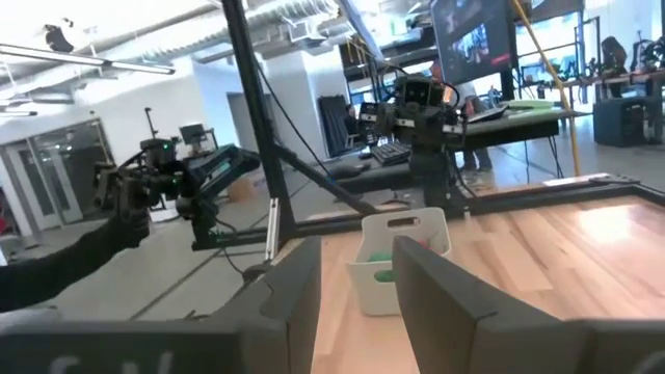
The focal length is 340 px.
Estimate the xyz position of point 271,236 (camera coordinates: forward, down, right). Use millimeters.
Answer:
(762, 107, -130)

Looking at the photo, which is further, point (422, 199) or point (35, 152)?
point (35, 152)

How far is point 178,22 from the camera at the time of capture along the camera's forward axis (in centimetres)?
466.3

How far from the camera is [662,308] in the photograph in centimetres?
35.5

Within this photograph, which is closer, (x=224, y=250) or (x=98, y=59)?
(x=224, y=250)

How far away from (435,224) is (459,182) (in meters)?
0.243

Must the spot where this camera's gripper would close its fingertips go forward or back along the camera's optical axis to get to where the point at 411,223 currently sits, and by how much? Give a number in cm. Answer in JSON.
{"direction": "forward", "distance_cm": 47.5}

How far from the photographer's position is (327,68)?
5144 mm

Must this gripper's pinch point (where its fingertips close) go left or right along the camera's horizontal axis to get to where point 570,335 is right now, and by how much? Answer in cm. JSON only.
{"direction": "right", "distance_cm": 1.8}

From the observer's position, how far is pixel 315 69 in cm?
513.4

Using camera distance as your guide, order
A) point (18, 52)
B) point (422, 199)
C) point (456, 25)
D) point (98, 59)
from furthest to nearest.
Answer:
point (98, 59)
point (18, 52)
point (456, 25)
point (422, 199)

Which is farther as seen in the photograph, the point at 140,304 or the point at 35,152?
the point at 35,152

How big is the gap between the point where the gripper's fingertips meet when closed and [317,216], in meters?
0.874

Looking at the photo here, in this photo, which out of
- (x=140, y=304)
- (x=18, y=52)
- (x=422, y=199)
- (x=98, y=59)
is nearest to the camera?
(x=422, y=199)

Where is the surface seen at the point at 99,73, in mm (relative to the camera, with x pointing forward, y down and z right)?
(4901, -1697, -3372)

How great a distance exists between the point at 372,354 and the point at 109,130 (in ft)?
19.275

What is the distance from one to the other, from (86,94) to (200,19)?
2006 mm

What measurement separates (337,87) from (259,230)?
461.3cm

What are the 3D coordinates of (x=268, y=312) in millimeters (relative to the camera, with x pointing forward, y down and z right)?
(60, 22, -11)

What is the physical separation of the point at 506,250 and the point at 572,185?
317mm

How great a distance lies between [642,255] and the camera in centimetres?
45.3

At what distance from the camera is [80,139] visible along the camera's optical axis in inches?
194.26

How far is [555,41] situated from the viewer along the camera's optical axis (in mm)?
4425

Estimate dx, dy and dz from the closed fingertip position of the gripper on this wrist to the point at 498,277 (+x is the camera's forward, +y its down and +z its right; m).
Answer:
(0.365, 0.107, 0.228)

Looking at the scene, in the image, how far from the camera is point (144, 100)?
5.134m

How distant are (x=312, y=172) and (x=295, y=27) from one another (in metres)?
4.867

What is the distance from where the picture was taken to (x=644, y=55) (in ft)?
12.643
